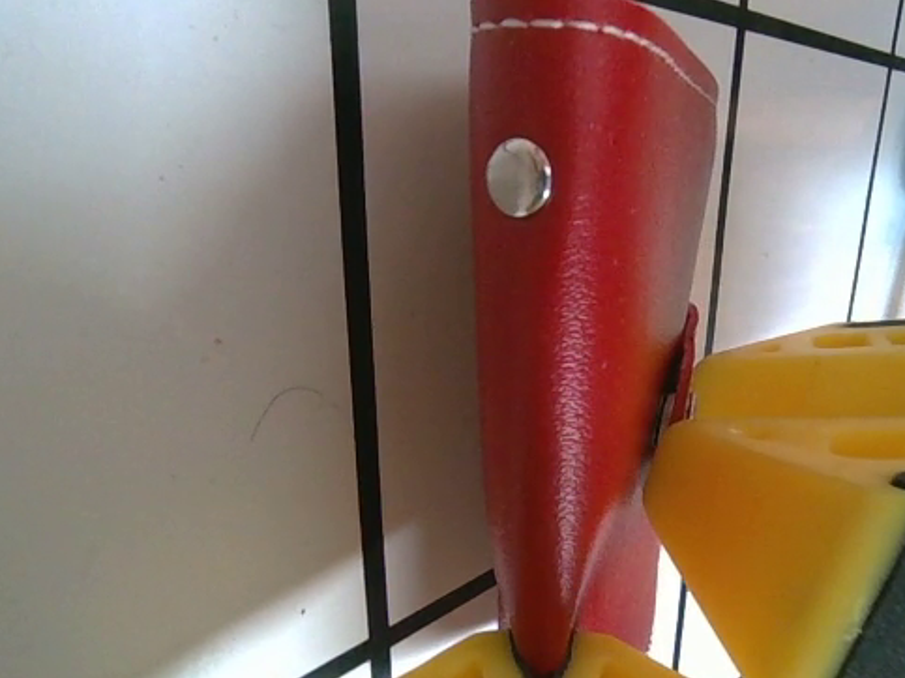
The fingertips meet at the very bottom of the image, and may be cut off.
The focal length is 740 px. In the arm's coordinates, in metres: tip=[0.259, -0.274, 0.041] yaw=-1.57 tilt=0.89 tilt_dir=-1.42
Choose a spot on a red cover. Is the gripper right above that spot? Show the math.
Red cover: at (579, 72)
Where the gripper would land: (378, 583)
Gap right in the picture ≈ -0.001 m
Gap up in the picture ≈ 0.069 m
Picture right, in the arm's axes = (cos(yaw), sin(yaw)) = (cos(-1.57), sin(-1.57)) = (0.001, -1.000)
Picture up, in the arm's axes = (-sin(yaw), cos(yaw)) = (1.000, 0.001)
Move = gap right × picture right + gap up × picture up = -0.001 × (0.001, -1.000) + 0.069 × (1.000, 0.001) = (0.069, 0.001) m
New position = tip + move = (0.259, -0.274) + (0.069, 0.001) = (0.328, -0.273) m
Distance to move = √(0.069² + 0.001²) = 0.069 m
Lined up (within 0.02 m)? 0.069 ≥ 0.02, so no
